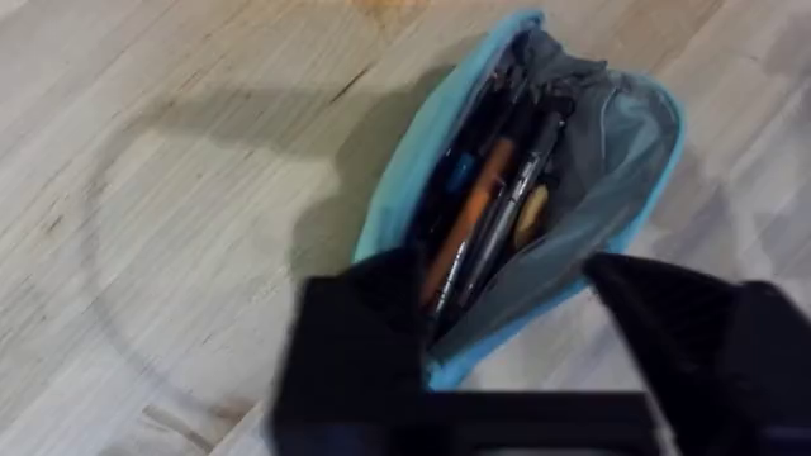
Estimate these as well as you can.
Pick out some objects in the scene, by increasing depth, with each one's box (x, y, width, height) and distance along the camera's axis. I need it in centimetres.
1. light blue pencil case: [354, 11, 330, 378], 23.2 cm
2. yellow eraser: [513, 185, 36, 65], 25.8 cm

